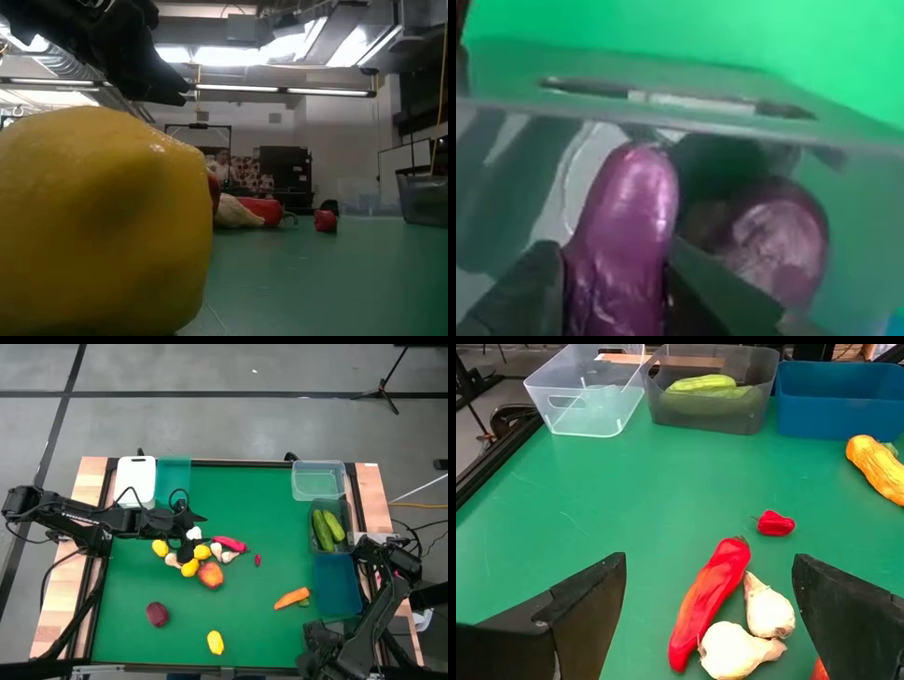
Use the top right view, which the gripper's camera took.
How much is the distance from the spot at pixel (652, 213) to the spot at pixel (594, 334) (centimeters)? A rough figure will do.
Around 2 cm, point to point.

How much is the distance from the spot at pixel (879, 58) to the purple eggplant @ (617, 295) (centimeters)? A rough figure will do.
Around 14 cm, point to point.

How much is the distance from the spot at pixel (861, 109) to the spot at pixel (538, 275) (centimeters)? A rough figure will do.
Around 15 cm, point to point.

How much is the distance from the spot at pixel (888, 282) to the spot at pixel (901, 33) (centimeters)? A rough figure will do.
Around 8 cm, point to point.

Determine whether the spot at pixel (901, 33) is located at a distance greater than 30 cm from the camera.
No

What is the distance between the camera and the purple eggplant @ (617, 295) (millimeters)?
It's 89 mm away.

